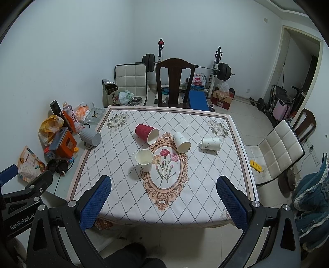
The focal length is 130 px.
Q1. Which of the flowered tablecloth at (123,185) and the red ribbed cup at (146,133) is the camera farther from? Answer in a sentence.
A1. Measured from the camera, the farther of the flowered tablecloth at (123,185) and the red ribbed cup at (146,133) is the red ribbed cup.

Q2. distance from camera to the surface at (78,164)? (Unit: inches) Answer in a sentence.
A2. The z-distance from the camera to the surface at (78,164) is 22.3 inches.

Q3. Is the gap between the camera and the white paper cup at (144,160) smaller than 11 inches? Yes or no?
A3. No

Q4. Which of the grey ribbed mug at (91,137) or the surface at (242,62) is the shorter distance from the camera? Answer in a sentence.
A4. The nearer to the camera, of the grey ribbed mug at (91,137) and the surface at (242,62), is the grey ribbed mug at (91,137).

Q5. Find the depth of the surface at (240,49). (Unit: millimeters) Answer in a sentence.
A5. From where the picture was taken, the surface at (240,49) is about 1649 millimeters away.

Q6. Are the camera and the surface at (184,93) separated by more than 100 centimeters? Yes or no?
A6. Yes

